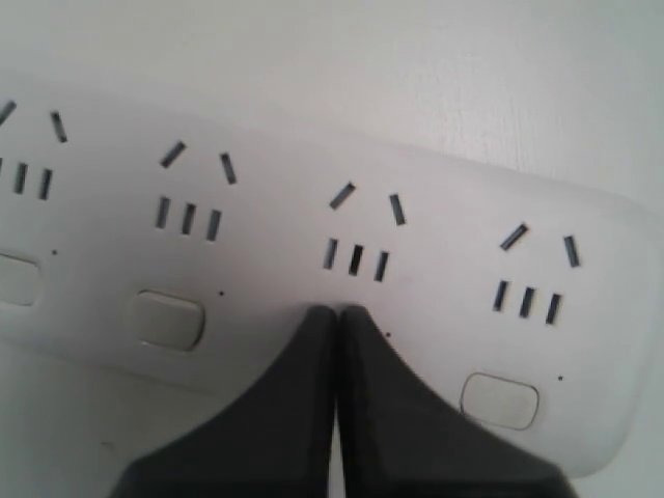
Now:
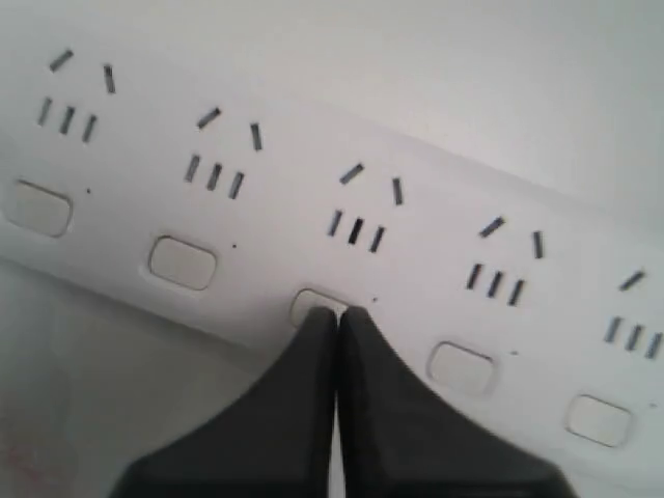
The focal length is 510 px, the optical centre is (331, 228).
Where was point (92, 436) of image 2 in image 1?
out of view
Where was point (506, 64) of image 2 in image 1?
out of view
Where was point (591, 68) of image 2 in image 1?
out of view
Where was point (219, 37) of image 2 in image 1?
out of view
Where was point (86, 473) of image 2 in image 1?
out of view
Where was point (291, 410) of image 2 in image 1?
on the gripper
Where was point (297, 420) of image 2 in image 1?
on the gripper
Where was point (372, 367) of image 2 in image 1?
on the gripper
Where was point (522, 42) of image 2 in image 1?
out of view
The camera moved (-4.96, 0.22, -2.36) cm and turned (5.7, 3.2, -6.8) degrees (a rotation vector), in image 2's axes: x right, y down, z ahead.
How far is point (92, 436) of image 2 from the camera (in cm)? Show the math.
Match in image 1: out of view, so can't triangulate
Estimated depth: about 16.8 cm
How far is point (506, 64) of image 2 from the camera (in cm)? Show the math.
Match in image 1: out of view, so can't triangulate
Estimated depth: about 16.5 cm
